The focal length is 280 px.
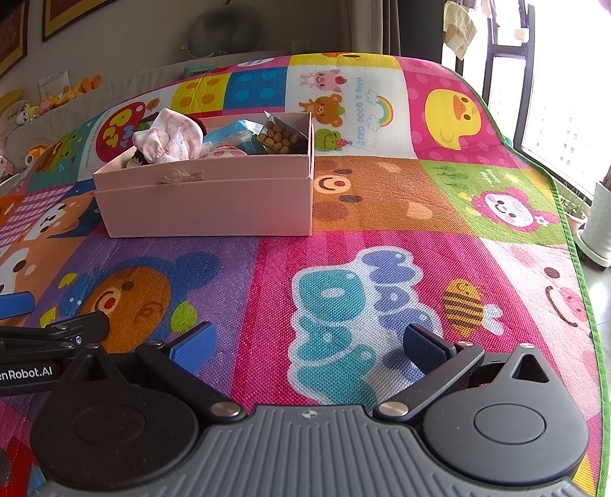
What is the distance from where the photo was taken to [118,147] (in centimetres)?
39.1

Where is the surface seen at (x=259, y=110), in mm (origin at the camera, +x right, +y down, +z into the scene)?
(-78, -229, 393)

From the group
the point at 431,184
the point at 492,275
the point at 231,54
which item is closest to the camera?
the point at 492,275

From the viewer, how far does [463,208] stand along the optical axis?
11.33 inches

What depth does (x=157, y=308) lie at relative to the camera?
16.8 centimetres

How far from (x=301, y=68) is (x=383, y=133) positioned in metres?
0.181

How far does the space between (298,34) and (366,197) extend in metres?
1.126

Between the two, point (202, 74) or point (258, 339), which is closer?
point (258, 339)

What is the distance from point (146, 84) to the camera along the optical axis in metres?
0.861

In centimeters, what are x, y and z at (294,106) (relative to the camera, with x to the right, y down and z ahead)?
(-2.4, -23.4, 39.4)

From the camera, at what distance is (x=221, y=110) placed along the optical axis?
15.44 inches

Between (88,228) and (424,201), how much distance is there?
37.7cm

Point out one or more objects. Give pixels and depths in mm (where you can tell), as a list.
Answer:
- cloth (167,141): 217 mm
- box (206,210): 213 mm
- white pot (599,225)

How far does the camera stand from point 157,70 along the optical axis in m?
0.848

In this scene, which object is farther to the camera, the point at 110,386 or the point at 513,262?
the point at 513,262

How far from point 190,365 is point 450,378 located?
0.299ft

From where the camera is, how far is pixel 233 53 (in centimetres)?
89.7

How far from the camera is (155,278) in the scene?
19.0 cm
